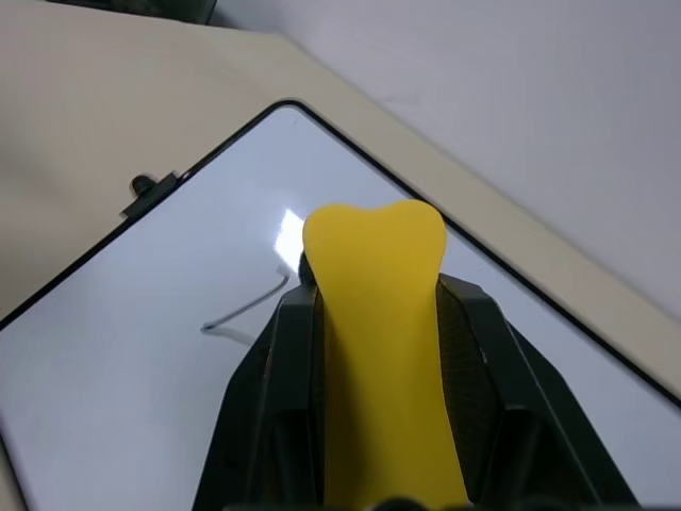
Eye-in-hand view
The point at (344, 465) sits 82 millimetres from the camera.
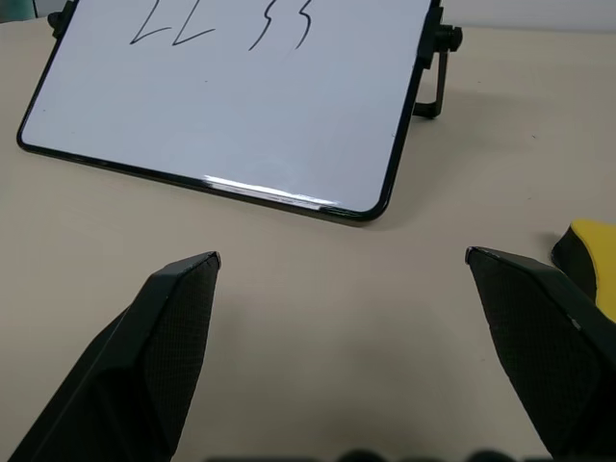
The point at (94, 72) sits 278 millimetres from the camera.
